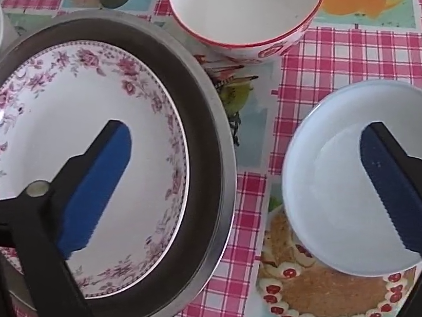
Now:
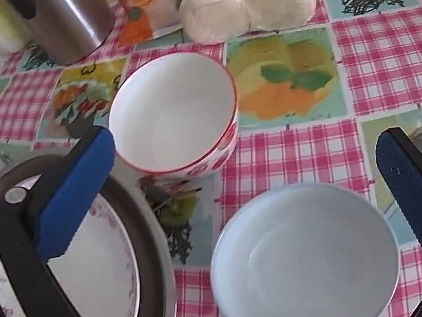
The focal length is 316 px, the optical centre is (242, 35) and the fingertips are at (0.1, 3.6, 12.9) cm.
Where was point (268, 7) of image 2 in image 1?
out of view
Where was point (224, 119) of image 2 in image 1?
out of view
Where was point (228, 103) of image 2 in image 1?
out of view
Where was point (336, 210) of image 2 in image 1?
[416, 116]
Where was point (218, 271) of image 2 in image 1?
[289, 170]
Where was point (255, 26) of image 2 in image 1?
out of view
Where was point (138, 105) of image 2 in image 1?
out of view
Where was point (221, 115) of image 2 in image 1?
out of view
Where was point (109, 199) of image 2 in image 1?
[159, 72]
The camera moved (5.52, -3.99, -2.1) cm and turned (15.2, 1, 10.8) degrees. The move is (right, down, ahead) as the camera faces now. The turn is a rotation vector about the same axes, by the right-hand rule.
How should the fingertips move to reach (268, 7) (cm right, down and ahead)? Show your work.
Match in image 1: out of view, so can't triangulate
Depth by eye ≈ 32.8 cm
Right of the camera = (x − centre x) × depth / focal length = (268 − 242) × 32.8 / 316 = 2.7 cm
Down from the camera = (y − centre y) × depth / focal length = (7 − 35) × 32.8 / 316 = -2.9 cm
From the fingertips = (right, down, depth) − fingertips = (2.7, -2.9, 32.8) − (0.1, 3.6, 12.9) = (2.6, -6.5, 19.9) cm
Is that point where the fingertips would close? no
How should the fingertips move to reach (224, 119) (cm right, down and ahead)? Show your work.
Match in image 1: out of view, so can't triangulate
Depth by eye ≈ 27.8 cm
Right of the camera ≈ -1.6 cm
Down from the camera ≈ 7.6 cm
From the fingertips = (right, down, depth) − fingertips = (-1.6, 7.6, 27.8) − (0.1, 3.6, 12.9) = (-1.7, 4.0, 14.9) cm
Is that point where the fingertips would close? no
